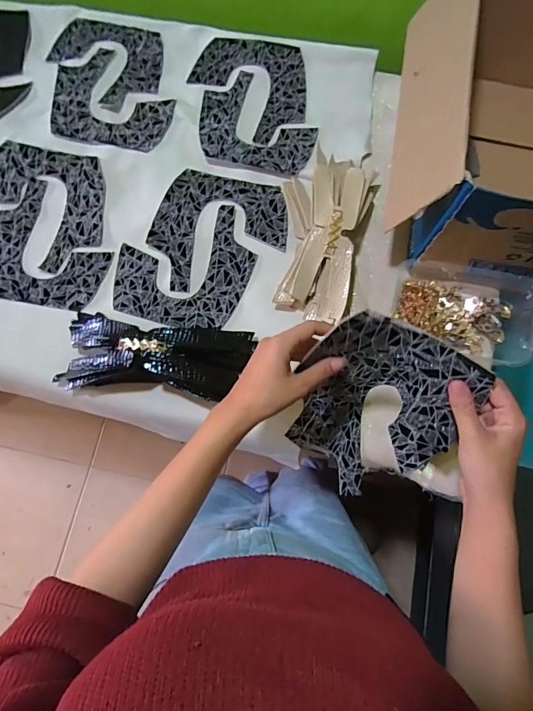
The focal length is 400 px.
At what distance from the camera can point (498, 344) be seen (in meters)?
0.527

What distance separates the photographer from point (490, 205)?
15.78 inches

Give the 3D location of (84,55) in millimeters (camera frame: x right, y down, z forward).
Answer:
(-287, -471, 627)

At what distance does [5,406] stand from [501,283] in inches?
53.53

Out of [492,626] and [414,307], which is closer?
[492,626]

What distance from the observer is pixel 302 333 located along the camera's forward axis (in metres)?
0.381

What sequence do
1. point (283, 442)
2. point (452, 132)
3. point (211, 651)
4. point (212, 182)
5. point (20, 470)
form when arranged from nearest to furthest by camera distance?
1. point (211, 651)
2. point (452, 132)
3. point (283, 442)
4. point (212, 182)
5. point (20, 470)

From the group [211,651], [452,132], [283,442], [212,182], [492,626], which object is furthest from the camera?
[212,182]

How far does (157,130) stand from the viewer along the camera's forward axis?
59.9 cm

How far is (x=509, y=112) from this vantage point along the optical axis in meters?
0.608

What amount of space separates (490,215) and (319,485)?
0.477m

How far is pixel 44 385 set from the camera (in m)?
0.532

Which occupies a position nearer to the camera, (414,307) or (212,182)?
(414,307)

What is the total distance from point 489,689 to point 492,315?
400 millimetres

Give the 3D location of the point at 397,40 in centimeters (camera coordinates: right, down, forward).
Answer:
(19.9, -47.6, 60.3)

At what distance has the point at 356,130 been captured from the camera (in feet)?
2.030

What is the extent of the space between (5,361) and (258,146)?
477mm

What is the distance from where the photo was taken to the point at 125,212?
57.0cm

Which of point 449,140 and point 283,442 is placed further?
point 283,442

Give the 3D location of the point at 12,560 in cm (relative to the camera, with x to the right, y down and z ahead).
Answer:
(-71.0, 57.3, 111.6)

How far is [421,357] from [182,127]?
1.621ft

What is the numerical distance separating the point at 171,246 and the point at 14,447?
39.93 inches

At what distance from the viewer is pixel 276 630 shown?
8.46 inches
